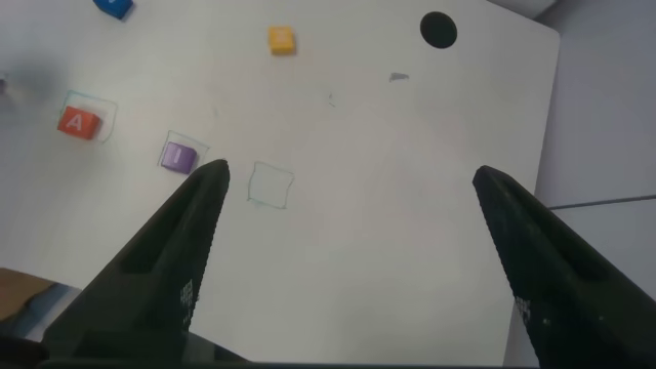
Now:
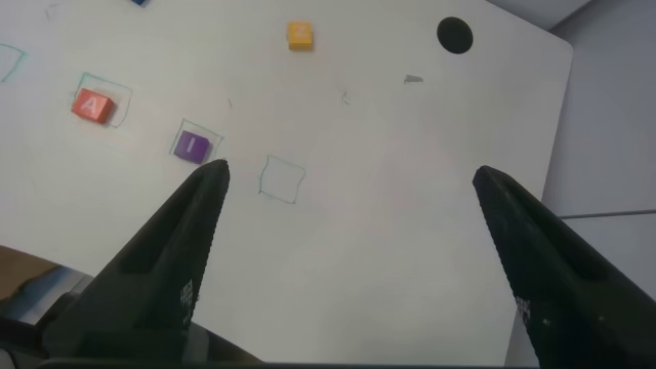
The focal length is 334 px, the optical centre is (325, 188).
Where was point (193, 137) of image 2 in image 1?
[179, 148]
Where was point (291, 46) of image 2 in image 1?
[273, 51]
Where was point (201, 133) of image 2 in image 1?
[187, 144]
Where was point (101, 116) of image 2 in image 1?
[88, 132]
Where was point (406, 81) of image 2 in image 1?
[391, 79]
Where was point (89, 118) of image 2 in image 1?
[76, 135]
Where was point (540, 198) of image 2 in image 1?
[534, 191]
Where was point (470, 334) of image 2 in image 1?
[468, 330]
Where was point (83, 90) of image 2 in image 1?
[68, 108]
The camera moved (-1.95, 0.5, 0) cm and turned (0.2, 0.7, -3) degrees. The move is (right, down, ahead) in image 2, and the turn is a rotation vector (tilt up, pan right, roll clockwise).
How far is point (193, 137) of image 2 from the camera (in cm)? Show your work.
Match in image 1: (179, 148)
Lens distortion: small
With the camera's turn undone = (179, 148) rotated by (-0.2, -0.7, 3) degrees = (176, 141)
Shift in x = 176 - 193 = -17 px
Pixels from centre = 176 - 325 = -149 px
Depth = (focal length × move right - pixels from centre × move ahead) / shift = (334 × (-1.95) - (-149) × 0) / (-17) = (-651.3 - 0) / (-17) = -651.3 / (-17) = 38.3 cm
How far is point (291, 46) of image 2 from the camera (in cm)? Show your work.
Match in image 1: (273, 51)
Lens distortion: small
With the camera's turn undone = (273, 51) rotated by (-0.2, -0.7, 3) degrees = (276, 49)
Shift in x = 276 - 291 = -15 px
Pixels from centre = 276 - 325 = -49 px
Depth = (focal length × move right - pixels from centre × move ahead) / shift = (334 × (-1.95) - (-49) × 0) / (-15) = (-651.3 - 0) / (-15) = -651.3 / (-15) = 43.4 cm
